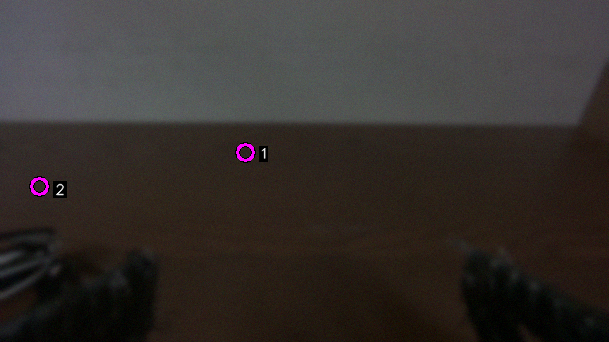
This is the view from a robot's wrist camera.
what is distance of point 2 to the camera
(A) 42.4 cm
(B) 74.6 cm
(A) 42.4 cm
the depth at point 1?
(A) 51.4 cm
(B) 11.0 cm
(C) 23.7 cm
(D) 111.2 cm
(A) 51.4 cm
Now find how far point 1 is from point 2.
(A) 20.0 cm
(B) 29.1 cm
(B) 29.1 cm
